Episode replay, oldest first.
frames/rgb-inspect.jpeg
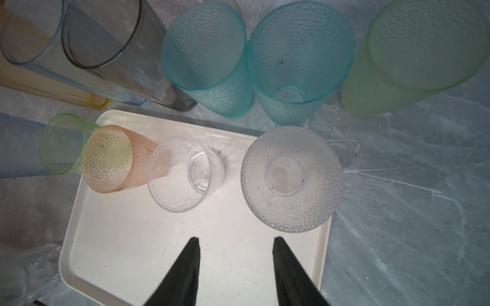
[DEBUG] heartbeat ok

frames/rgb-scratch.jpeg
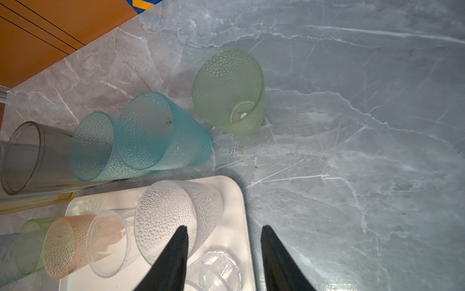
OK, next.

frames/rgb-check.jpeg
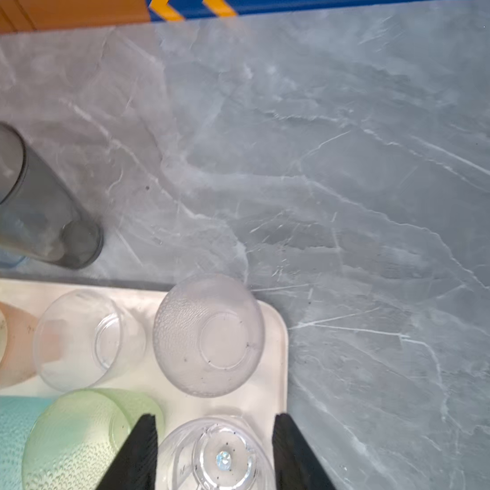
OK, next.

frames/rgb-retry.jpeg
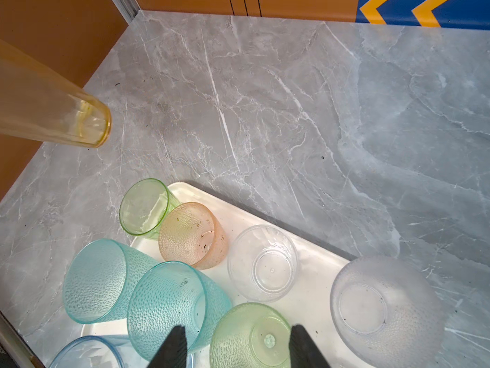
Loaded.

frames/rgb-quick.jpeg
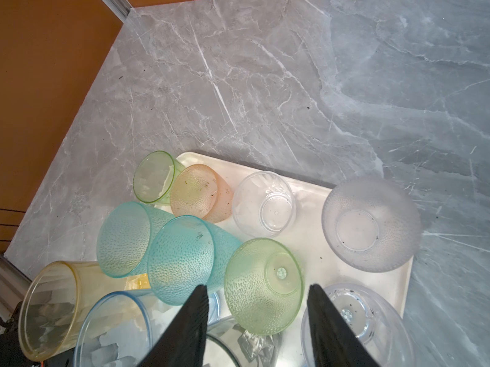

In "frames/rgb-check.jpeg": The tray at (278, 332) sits 19.9 centimetres from the gripper's fingertips.
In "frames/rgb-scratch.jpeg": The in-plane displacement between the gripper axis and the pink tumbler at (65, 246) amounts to 22.1 centimetres to the left and 13.7 centimetres down.
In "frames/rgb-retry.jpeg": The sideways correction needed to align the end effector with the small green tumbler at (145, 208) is 12.3 centimetres to the left.
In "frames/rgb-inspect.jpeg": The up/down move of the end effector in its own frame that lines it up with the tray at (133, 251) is 16.4 centimetres down.
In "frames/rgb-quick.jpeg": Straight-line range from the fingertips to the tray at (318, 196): 21.6 centimetres.
